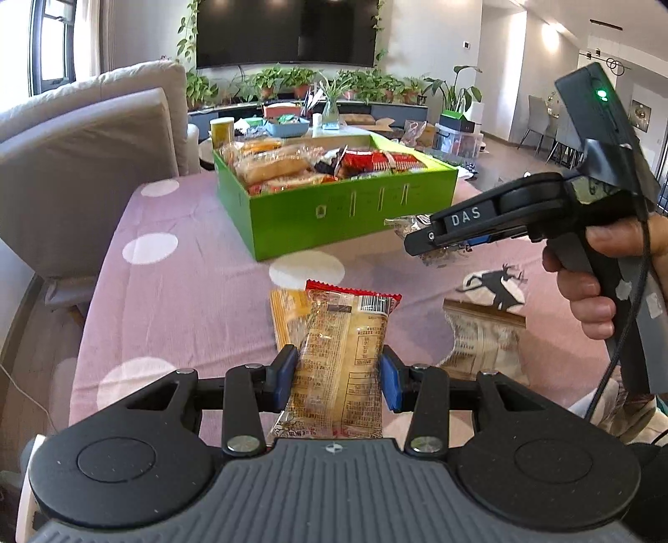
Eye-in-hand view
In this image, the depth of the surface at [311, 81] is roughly 227 centimetres.
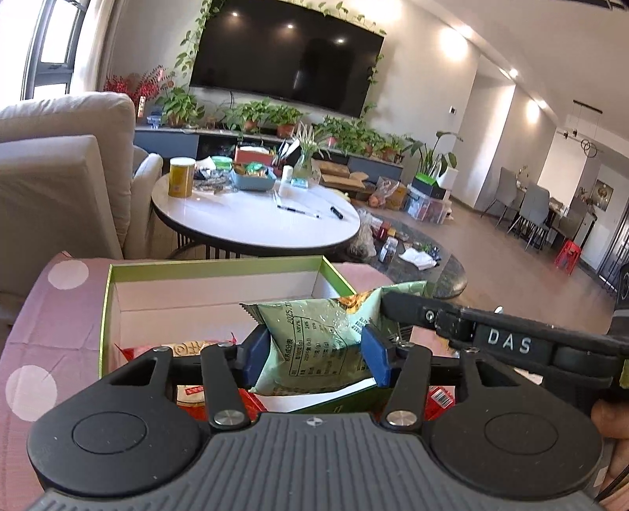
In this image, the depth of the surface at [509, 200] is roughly 367 centimetres.
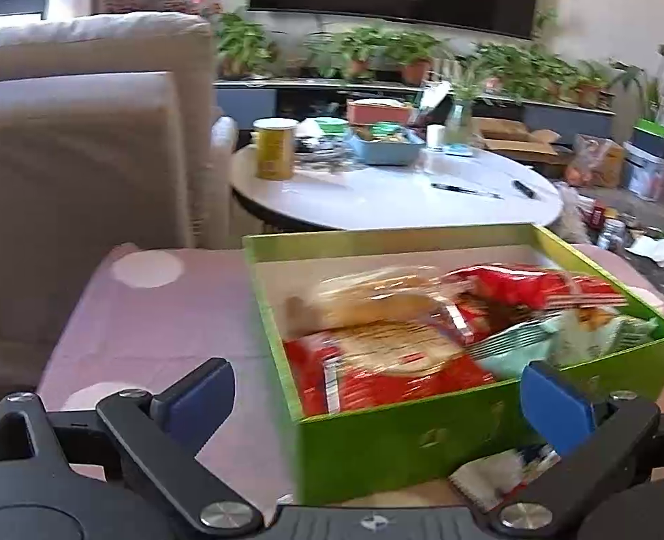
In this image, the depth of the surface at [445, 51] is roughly 250 centimetres.
